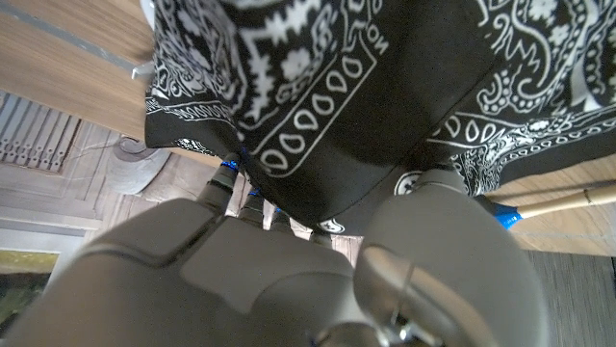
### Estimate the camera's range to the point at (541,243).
Approximately 53.4 cm.

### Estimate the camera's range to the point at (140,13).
Approximately 15.7 cm.

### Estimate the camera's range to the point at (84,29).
Approximately 18.3 cm.

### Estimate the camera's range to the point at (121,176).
Approximately 41.9 cm.

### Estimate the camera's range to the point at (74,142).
Approximately 39.2 cm.

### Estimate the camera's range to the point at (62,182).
Approximately 37.7 cm.

